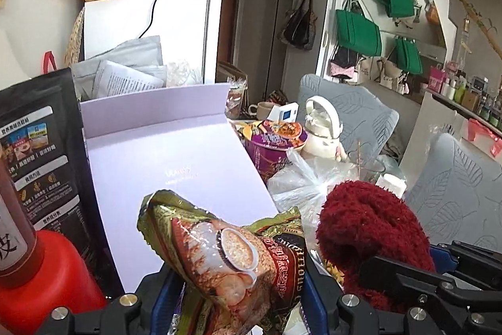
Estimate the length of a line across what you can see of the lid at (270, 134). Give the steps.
Real size ≈ 13.1 cm
Edge pixels: (243, 132), (306, 137)
Apparent size = sqrt((306 - 243)^2 + (137 - 132)^2) = 63 px
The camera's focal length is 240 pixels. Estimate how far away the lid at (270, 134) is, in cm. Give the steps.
Distance from the camera = focal length * real size / apparent size = 240 * 13.1 / 63 = 49.9 cm
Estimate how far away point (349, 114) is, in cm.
68.8
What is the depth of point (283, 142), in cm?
46.1
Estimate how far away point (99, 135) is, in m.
0.29
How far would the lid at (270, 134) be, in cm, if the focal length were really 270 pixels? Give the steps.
Distance from the camera = focal length * real size / apparent size = 270 * 13.1 / 63 = 56.1 cm
